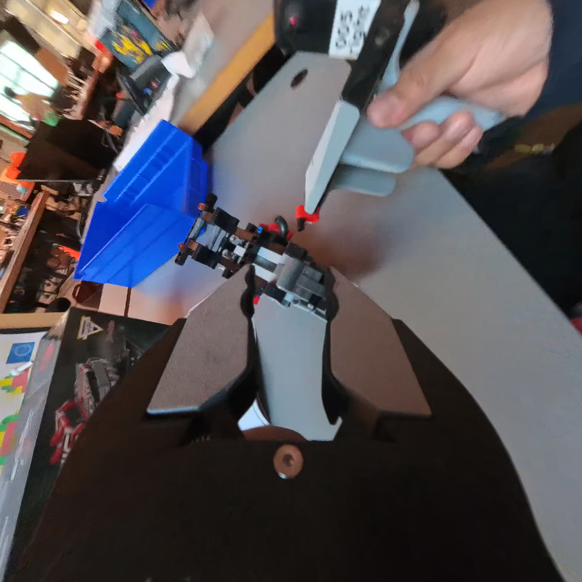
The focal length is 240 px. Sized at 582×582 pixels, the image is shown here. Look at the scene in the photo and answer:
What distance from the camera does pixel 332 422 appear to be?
7.35 inches

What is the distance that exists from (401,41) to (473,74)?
0.162ft

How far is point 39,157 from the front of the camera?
71.5 cm

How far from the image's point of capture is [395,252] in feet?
0.710

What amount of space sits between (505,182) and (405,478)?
1.120 ft

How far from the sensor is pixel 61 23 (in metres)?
4.233

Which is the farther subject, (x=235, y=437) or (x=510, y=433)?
(x=510, y=433)

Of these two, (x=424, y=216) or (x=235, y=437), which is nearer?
(x=235, y=437)

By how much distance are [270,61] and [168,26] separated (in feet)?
2.487

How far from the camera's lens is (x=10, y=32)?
2.021m

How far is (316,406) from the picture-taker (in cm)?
21.7

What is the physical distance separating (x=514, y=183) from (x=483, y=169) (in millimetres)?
39

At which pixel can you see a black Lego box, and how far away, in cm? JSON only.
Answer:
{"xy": [94, 378], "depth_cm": 25.5}

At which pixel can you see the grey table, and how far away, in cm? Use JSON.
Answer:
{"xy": [425, 267], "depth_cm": 19.8}

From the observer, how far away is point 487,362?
0.520 feet

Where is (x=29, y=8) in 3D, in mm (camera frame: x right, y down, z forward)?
(-4300, -4654, 4016)

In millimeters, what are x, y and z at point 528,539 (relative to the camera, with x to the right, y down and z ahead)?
(42, 44, 43)

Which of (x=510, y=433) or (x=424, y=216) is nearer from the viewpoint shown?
(x=510, y=433)

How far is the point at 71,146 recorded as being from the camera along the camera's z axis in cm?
75.6
